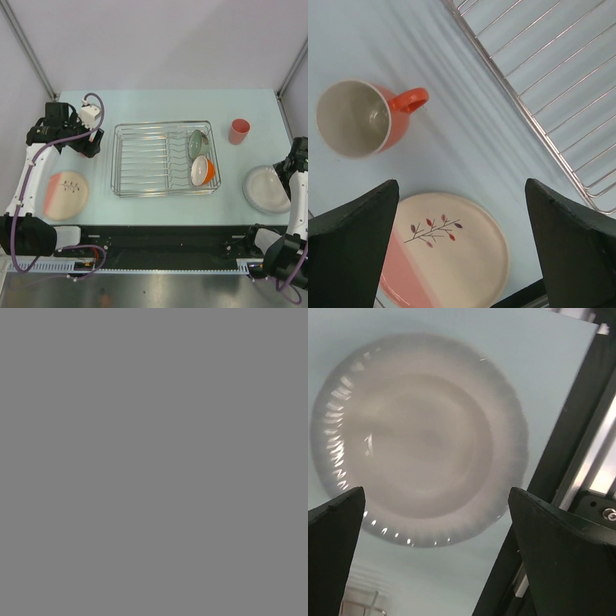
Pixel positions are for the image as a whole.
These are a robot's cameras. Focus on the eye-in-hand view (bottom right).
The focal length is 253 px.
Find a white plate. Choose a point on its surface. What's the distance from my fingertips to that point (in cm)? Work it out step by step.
Where the fingertips would meet: at (434, 488), depth ≈ 14.9 cm
White plate: at (420, 439), depth ≈ 26.6 cm
Forward = object depth - fingertip depth = 26.6 - 14.9 = 11.7 cm
Right of the fingertips ≈ -1.5 cm
Down from the fingertips ≈ -3.8 cm
Total distance = √(forward² + right² + down²) = √(11.7² + (-1.5)² + (-3.8)²) = 12.4 cm
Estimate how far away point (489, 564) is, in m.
0.31
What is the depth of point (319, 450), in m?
0.25
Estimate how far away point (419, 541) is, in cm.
27.1
